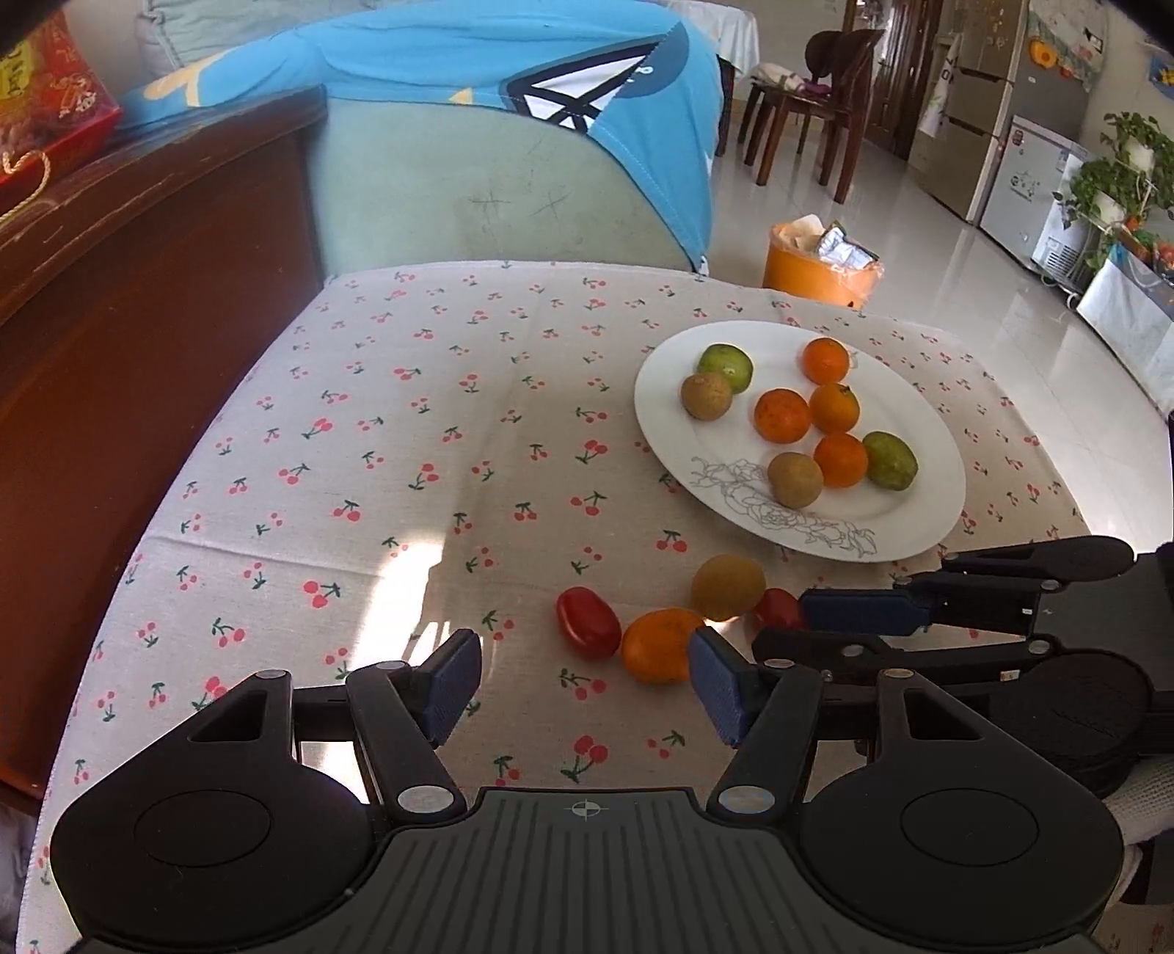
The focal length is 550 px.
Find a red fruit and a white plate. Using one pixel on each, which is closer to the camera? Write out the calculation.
Red fruit: at (588, 624), depth ≈ 20.3 cm
White plate: at (719, 459), depth ≈ 28.0 cm
Compare the depths: 20.3 < 28.0
Answer: red fruit
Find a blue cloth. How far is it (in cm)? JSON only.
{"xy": [625, 74], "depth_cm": 29.2}
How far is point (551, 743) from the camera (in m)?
0.186
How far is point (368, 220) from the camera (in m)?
0.381
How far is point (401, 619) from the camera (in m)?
0.212
